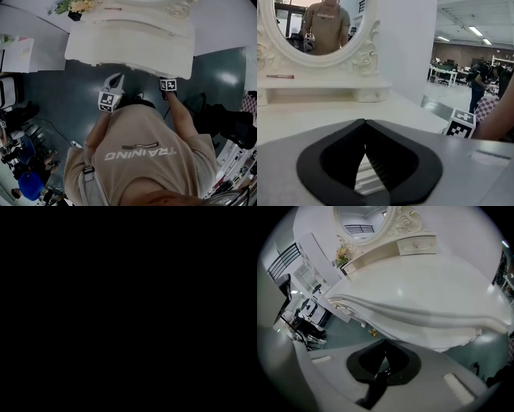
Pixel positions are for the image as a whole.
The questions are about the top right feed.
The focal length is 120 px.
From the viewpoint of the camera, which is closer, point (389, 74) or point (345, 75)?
point (345, 75)

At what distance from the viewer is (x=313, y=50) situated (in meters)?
0.451

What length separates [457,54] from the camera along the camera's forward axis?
5123 millimetres

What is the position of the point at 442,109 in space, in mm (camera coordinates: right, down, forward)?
(1346, 199, 2898)

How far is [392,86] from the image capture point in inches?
32.93

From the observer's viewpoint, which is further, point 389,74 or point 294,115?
point 389,74

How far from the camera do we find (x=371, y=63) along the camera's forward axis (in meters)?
0.639

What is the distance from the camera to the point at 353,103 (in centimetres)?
56.5

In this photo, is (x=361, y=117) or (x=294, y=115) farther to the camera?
(x=361, y=117)

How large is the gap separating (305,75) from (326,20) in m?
0.290

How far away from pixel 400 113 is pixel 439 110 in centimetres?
256.5

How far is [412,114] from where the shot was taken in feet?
1.906

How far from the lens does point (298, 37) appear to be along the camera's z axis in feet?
1.284

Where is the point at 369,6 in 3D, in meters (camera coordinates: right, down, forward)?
(-0.072, -0.498, 0.487)

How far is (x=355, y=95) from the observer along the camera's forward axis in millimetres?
586

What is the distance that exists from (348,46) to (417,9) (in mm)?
613

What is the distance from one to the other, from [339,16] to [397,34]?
0.385 m

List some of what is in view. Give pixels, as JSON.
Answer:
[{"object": "oval mirror", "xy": [322, 3]}]
